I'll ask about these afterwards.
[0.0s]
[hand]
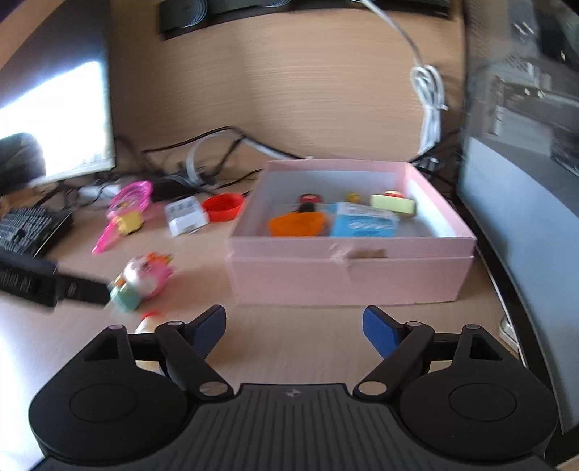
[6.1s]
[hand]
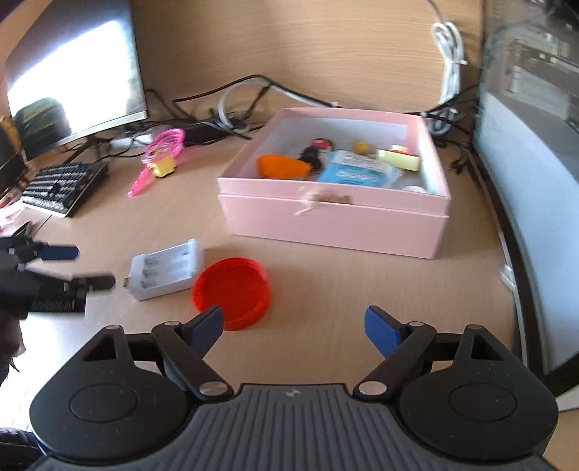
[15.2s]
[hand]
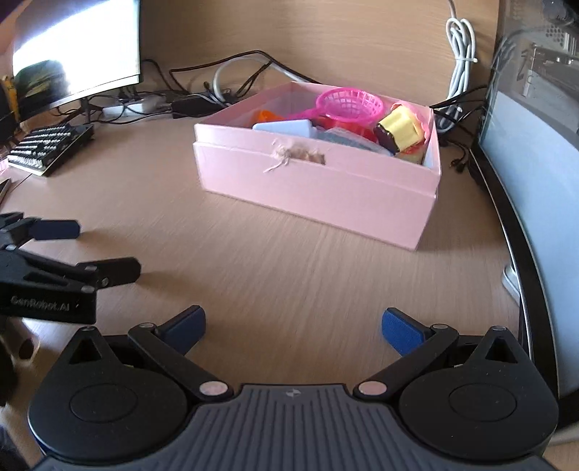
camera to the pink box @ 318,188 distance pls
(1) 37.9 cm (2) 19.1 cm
2
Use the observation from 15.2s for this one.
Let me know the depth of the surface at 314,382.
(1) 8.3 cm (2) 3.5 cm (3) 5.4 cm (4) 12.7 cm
4
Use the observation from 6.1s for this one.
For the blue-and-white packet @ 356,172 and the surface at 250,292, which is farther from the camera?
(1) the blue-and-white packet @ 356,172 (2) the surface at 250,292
1
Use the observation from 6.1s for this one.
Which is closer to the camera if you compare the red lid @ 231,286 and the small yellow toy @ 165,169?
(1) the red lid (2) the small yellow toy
1
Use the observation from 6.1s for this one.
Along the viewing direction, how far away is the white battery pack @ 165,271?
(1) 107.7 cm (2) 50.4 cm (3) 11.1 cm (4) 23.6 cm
4
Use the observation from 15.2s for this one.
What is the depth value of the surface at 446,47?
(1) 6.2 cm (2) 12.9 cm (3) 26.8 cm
3
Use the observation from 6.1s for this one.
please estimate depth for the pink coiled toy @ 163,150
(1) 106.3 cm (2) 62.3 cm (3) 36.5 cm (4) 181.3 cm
3
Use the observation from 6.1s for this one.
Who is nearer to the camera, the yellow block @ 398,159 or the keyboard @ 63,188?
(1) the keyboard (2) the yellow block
2
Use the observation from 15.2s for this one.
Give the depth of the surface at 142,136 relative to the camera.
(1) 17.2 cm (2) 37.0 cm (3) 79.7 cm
2
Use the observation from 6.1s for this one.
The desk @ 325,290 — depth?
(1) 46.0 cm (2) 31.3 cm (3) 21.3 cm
3
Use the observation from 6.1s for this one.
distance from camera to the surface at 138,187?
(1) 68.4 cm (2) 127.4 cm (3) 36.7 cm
3
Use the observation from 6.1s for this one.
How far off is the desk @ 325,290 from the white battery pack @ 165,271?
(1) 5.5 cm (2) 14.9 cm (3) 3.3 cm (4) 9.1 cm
2
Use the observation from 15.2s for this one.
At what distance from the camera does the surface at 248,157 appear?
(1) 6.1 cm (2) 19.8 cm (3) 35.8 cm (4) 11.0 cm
2
